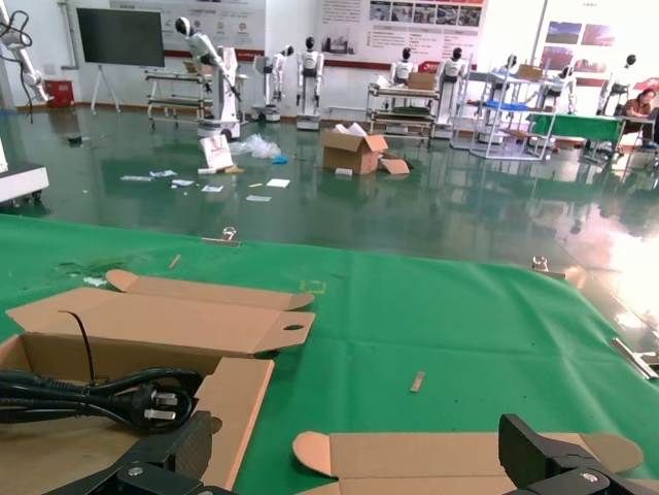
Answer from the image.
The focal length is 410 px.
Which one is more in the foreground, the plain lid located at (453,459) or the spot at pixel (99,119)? The plain lid located at (453,459).
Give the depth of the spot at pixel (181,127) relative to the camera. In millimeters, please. 5674 millimeters.
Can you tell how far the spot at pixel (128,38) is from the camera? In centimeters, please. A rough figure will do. 570 centimeters.
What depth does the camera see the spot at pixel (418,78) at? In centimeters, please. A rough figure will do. 536 centimeters.
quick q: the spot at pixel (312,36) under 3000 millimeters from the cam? No.
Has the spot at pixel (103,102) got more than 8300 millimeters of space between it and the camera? No.
